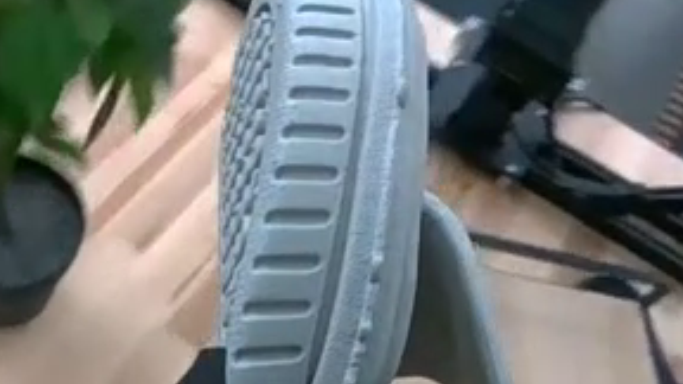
How far back from the lens is the surface at (x=81, y=299)?
=> About 0.590 metres.
At what distance from the camera does the surface at (x=383, y=162) appear?
=> About 0.091 metres.
Please report the distance between the lens and the surface at (x=285, y=162).
=> About 0.089 metres.
